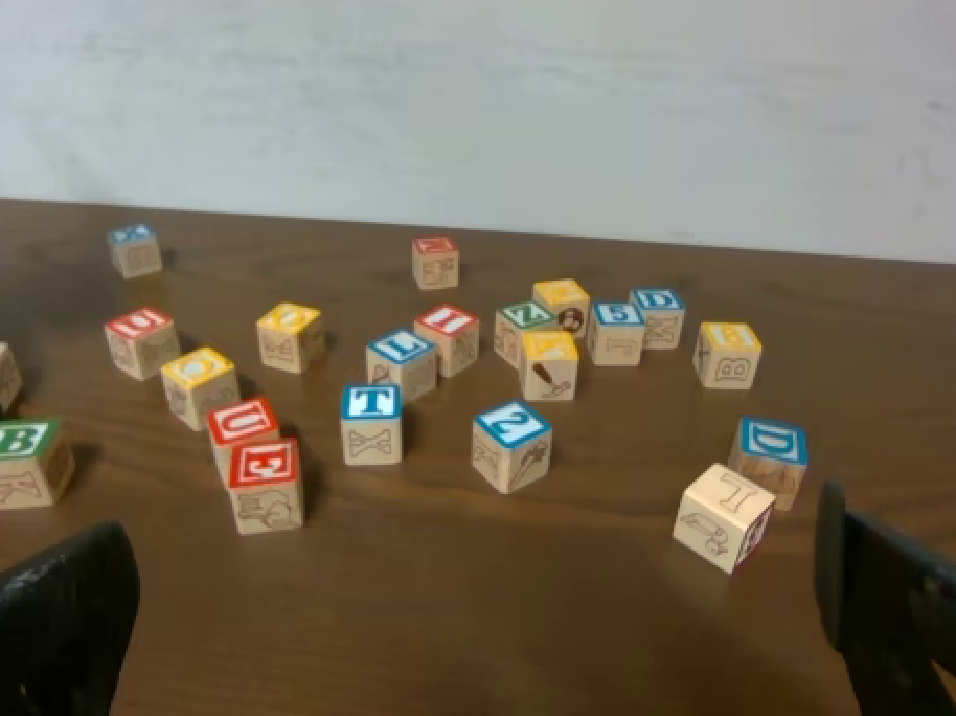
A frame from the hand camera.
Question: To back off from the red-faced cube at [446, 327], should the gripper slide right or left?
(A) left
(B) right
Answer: (B) right

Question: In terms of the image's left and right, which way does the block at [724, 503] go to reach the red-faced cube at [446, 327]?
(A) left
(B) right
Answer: (A) left

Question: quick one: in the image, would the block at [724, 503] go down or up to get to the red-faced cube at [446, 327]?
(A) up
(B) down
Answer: (A) up

